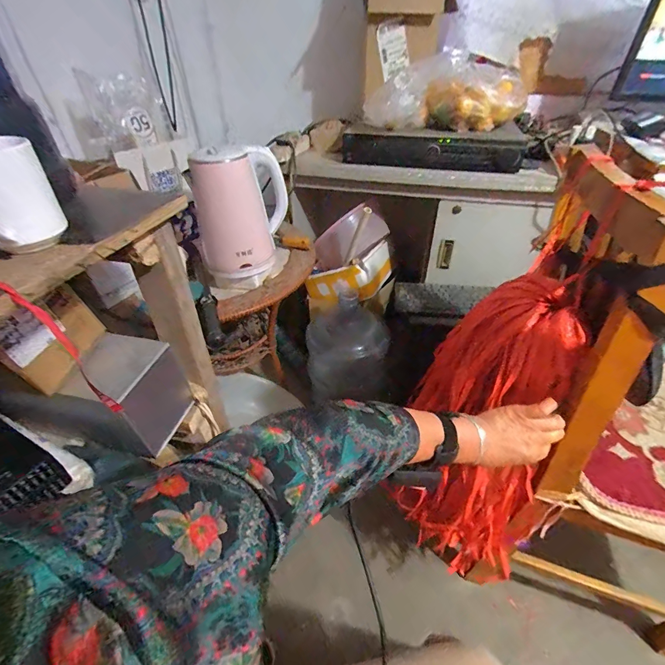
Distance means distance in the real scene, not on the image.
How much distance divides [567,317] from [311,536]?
74.1 cm

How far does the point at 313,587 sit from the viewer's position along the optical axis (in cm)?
79.3

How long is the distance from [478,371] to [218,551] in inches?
16.21

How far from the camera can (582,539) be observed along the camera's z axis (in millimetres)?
832

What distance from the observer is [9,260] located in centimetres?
34.4

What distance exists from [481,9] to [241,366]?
127.9cm

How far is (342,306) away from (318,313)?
0.079 meters

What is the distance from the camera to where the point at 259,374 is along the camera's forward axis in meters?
1.123

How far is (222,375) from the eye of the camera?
1055 mm

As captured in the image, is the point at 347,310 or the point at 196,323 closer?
the point at 196,323

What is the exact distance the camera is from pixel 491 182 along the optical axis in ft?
2.893

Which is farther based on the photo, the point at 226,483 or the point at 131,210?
the point at 131,210

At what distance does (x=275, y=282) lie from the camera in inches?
34.66

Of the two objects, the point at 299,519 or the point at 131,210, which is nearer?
the point at 299,519

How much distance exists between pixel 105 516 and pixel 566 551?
41.36 inches

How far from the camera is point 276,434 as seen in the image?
0.901ft

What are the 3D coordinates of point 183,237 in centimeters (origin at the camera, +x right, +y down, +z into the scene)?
(-47.1, -29.9, 110.0)

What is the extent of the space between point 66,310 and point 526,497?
29.93 inches

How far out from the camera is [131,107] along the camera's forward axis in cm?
91.6

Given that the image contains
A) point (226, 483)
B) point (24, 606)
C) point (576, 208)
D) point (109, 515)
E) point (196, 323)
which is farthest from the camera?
point (196, 323)

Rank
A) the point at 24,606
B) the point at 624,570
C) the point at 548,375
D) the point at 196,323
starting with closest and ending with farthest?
the point at 24,606 < the point at 548,375 < the point at 196,323 < the point at 624,570

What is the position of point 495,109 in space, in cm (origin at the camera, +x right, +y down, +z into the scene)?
(39.5, -53.9, 84.4)

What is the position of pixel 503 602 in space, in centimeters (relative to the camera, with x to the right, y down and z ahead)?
(35.9, 56.8, 73.4)
